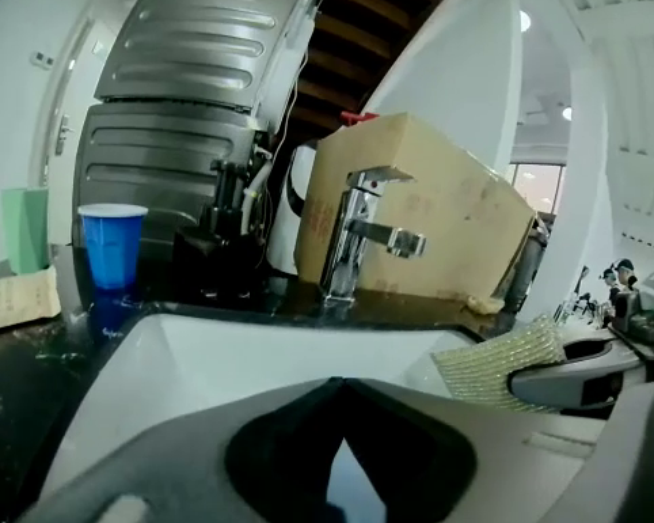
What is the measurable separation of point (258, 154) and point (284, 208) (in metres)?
0.666

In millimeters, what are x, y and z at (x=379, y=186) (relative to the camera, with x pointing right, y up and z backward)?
(63, 93, -241)

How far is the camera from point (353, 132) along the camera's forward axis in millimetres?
412

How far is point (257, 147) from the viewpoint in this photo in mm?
485

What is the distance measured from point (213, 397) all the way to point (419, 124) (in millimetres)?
470

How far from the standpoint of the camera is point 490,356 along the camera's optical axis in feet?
0.426

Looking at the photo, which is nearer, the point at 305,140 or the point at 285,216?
the point at 285,216

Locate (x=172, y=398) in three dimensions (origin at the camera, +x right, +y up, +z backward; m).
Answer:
(-0.162, -0.137, -0.157)

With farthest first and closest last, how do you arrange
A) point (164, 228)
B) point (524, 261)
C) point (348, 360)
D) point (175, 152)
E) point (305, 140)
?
point (305, 140), point (524, 261), point (164, 228), point (175, 152), point (348, 360)

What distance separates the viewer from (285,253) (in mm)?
1158

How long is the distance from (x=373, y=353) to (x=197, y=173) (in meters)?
0.533

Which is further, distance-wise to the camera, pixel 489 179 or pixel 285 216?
pixel 285 216

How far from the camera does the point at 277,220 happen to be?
1.195 meters

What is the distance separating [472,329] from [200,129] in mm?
695

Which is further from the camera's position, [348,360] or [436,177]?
[436,177]

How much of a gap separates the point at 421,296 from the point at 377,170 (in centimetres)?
29.4

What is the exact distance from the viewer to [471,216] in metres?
0.359

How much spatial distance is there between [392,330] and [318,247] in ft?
1.010

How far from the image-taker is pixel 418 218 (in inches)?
13.13

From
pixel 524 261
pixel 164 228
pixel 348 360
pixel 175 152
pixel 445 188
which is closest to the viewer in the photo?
pixel 348 360

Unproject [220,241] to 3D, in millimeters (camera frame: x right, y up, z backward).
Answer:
(-99, 20, -181)

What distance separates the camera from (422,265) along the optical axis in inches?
14.86

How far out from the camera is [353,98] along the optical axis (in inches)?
62.42
